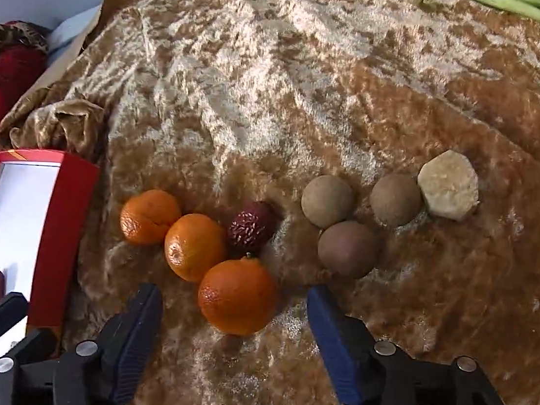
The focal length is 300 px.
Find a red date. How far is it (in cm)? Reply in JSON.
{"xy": [251, 225], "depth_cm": 13.8}
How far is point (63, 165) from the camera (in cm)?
16.9
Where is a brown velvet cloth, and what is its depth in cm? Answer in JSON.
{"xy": [273, 71], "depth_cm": 15.3}
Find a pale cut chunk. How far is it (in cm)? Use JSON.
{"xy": [448, 191], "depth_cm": 9.5}
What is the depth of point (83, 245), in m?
0.190
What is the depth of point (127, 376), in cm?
7.2
